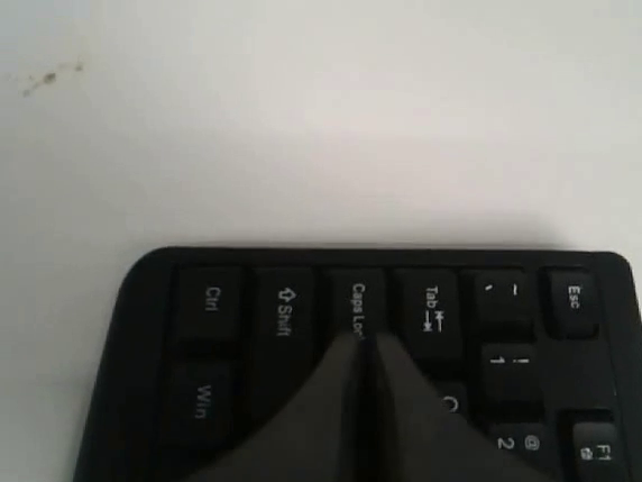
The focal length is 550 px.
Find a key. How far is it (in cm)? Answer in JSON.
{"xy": [430, 320], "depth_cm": 14.2}
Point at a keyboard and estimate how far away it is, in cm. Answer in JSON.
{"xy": [524, 337], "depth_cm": 14.3}
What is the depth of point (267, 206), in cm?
17.1
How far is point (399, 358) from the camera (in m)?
0.102
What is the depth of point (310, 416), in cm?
8.0
